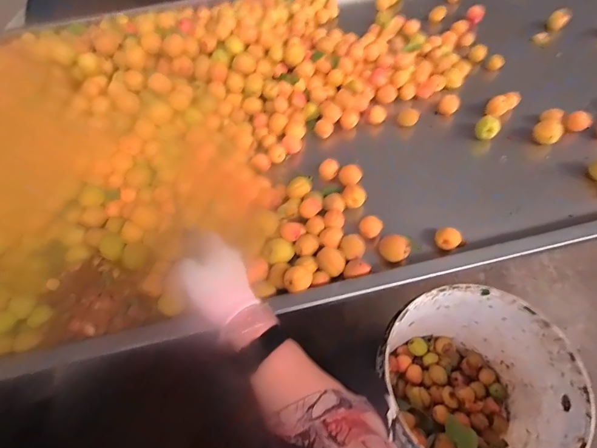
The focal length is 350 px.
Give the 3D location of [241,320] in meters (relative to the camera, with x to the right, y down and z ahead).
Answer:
(-0.063, 0.107, 0.393)

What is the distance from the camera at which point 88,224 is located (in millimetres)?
673

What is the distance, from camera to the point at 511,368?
0.71m

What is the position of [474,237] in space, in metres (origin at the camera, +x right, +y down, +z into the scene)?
(0.317, 0.025, 0.636)

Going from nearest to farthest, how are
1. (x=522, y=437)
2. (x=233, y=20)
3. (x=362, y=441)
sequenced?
(x=362, y=441) < (x=522, y=437) < (x=233, y=20)

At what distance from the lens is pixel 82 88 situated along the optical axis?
0.74 meters

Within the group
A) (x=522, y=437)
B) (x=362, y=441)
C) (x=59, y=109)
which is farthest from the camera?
(x=59, y=109)

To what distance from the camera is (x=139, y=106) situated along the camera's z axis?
737 mm

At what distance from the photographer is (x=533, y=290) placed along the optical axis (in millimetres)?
969

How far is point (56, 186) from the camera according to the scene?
0.69 m

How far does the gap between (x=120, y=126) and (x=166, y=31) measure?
22.2 centimetres

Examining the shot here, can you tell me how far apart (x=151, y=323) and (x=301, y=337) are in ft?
1.32

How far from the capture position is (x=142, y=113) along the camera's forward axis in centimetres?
73.6

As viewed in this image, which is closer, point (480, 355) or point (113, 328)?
point (113, 328)

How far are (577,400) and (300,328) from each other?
0.52 metres

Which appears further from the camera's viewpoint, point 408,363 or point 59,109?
point 408,363

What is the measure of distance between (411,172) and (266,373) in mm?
531

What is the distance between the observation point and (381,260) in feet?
2.04

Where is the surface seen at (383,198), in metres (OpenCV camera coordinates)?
(0.171, -0.052, 0.712)

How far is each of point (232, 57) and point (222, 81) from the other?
5.5cm

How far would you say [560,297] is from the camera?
94.6 centimetres

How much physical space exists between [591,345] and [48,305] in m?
1.16
